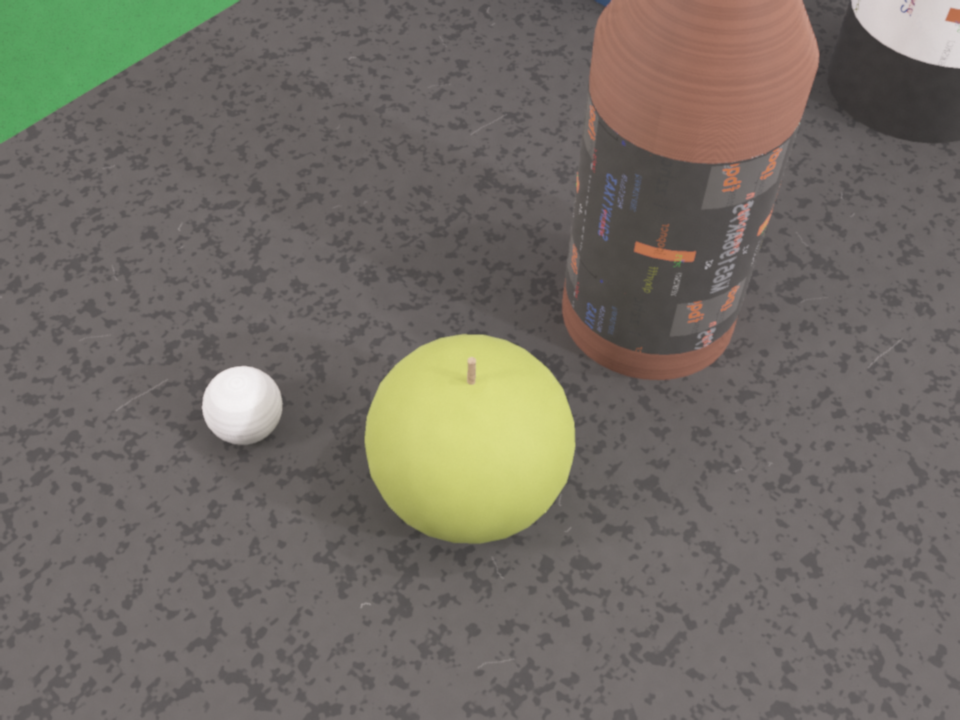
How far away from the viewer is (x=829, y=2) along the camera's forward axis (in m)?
0.542

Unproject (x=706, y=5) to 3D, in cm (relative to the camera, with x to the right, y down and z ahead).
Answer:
(6.0, -9.3, 29.3)

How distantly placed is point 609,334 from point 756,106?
0.356 ft

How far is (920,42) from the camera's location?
0.446 meters

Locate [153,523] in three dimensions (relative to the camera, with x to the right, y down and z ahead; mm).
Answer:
(-106, 53, 362)

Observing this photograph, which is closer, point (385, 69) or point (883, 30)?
point (883, 30)

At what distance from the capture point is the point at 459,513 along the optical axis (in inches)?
12.72

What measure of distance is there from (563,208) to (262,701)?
0.227 meters

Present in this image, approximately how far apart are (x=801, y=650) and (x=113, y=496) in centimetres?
22.5

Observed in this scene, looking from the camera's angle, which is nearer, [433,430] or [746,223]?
[433,430]

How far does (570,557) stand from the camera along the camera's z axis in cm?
35.7

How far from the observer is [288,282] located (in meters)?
0.426

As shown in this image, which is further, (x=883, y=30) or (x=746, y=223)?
(x=883, y=30)

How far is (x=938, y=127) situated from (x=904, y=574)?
0.213 m

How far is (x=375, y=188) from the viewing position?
45.8cm

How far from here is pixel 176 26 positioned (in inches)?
75.38

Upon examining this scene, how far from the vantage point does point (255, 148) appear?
0.471 m
